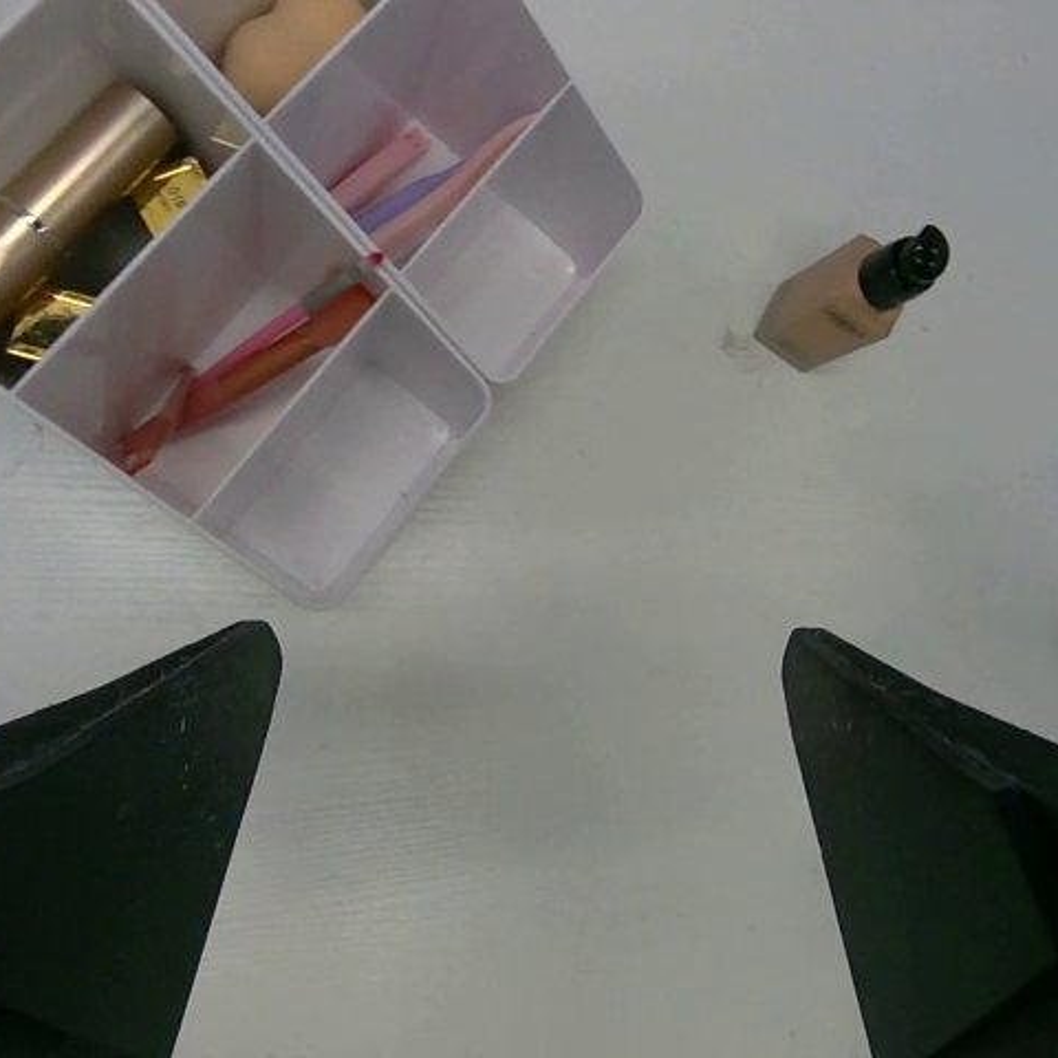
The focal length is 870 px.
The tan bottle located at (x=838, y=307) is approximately 4.2 cm in width.
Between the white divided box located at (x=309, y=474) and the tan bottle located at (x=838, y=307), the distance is 22.0 cm.
